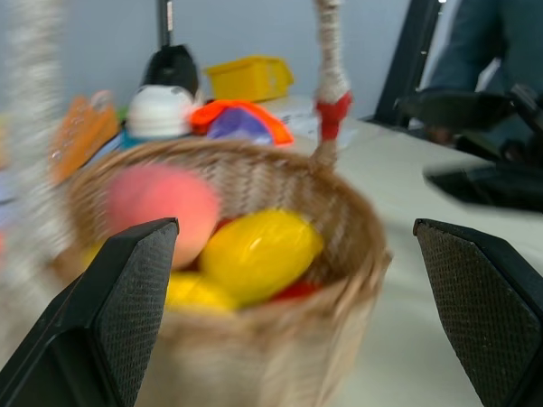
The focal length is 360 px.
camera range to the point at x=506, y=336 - 2.6 inches
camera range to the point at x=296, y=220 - 8.7 inches
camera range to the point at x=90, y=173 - 8.5 inches
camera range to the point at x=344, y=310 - 6.4 inches
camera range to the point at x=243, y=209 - 12.1 inches
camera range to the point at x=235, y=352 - 5.8 inches
